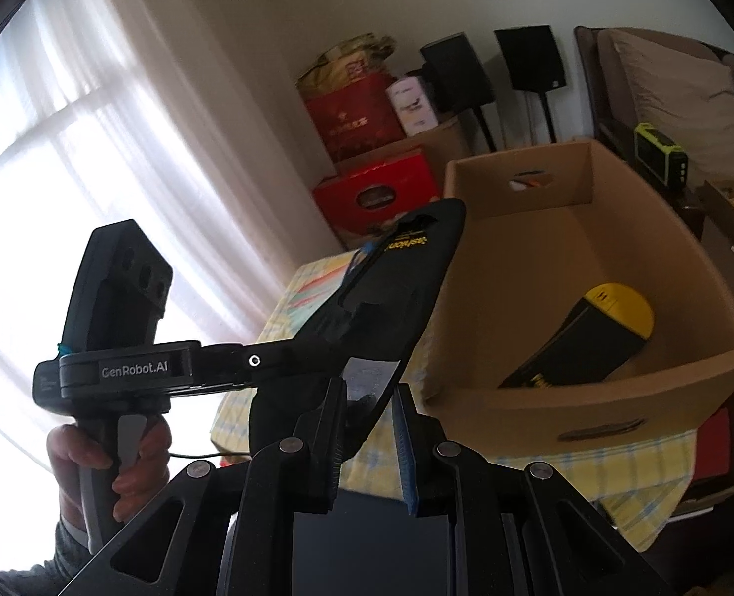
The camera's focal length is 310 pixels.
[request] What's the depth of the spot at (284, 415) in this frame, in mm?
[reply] 147mm
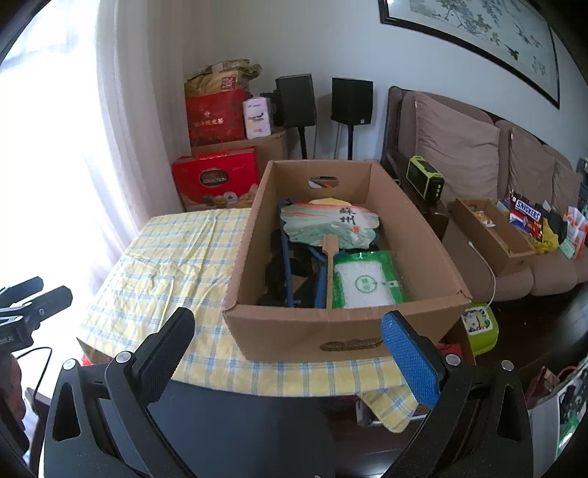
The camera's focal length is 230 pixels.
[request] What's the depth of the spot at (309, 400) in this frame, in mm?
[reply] 223mm
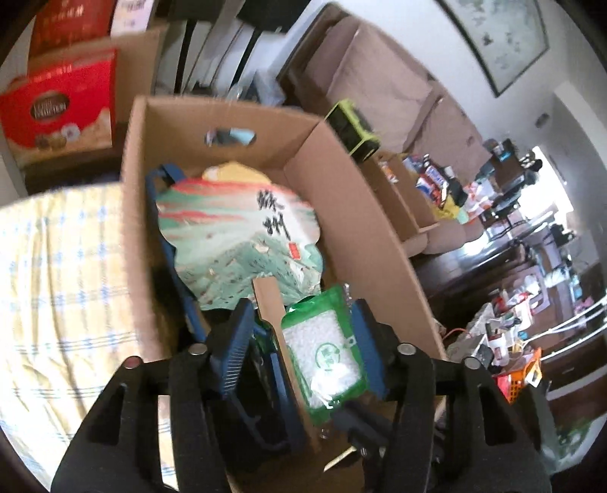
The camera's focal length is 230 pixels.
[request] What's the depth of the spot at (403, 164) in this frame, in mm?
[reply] 909mm
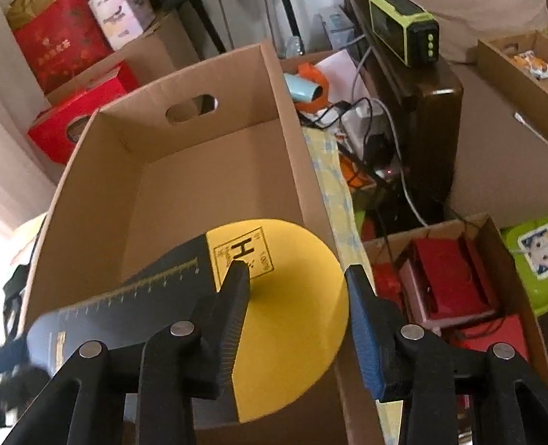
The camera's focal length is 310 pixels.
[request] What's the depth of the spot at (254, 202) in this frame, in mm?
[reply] 322mm
